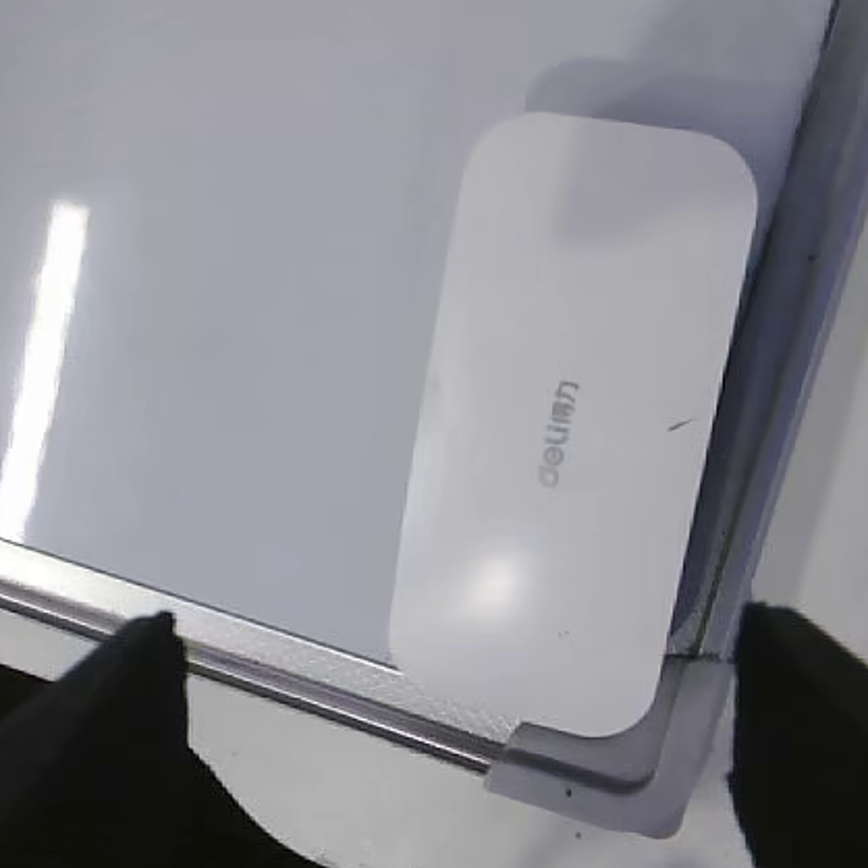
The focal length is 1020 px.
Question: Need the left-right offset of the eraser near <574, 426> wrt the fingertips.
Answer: That's 2.8 cm to the right.

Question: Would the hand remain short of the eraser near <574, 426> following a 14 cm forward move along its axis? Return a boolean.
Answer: false

